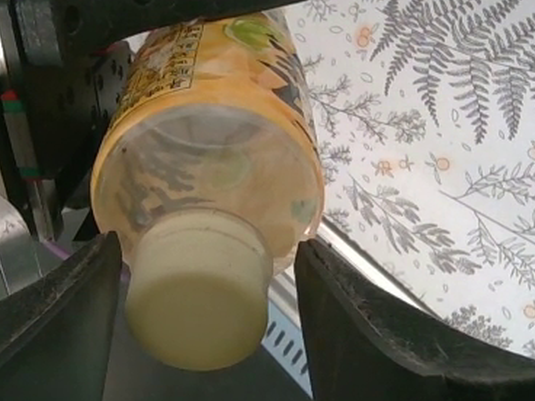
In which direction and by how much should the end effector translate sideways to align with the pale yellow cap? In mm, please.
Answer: left: 2
